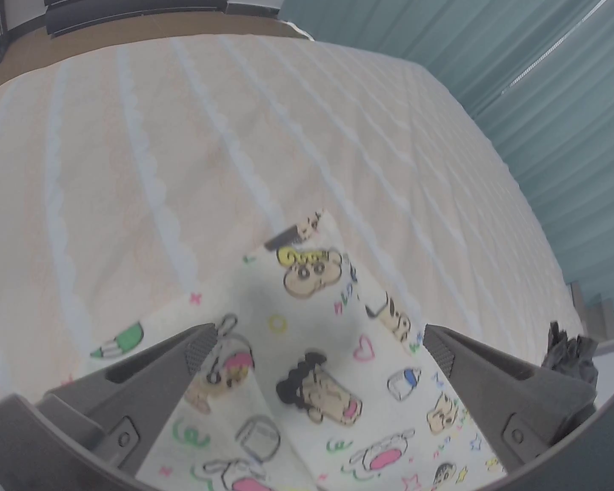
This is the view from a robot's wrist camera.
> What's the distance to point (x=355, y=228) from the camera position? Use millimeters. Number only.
207
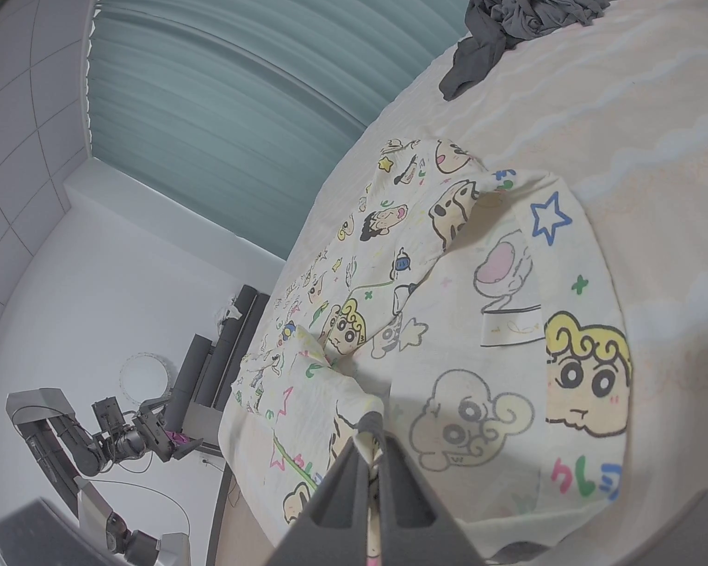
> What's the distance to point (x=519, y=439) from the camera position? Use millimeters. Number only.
63
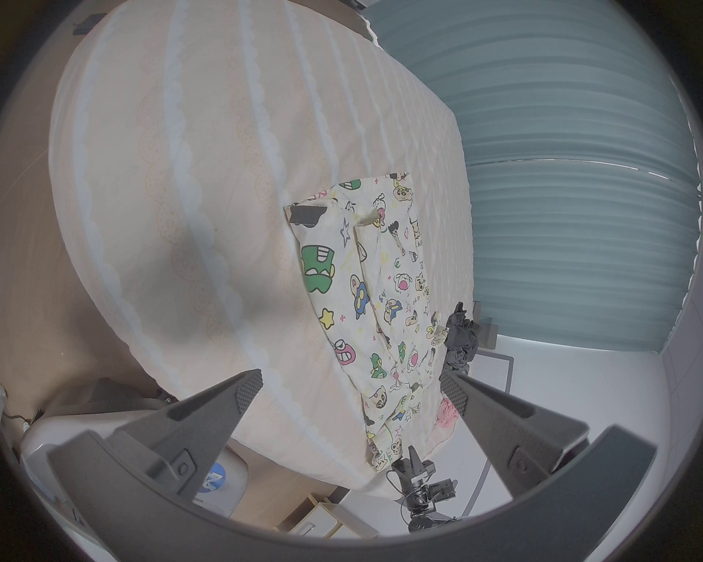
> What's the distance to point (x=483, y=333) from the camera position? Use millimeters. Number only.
1708
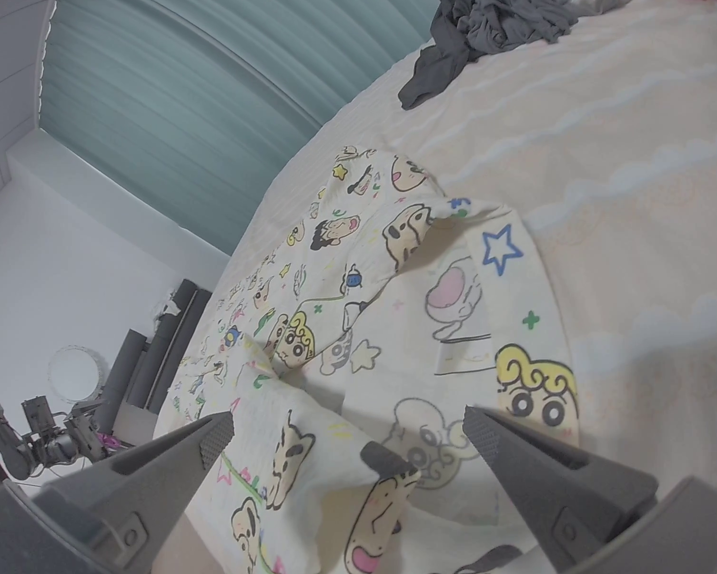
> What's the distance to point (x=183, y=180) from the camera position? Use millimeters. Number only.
1638
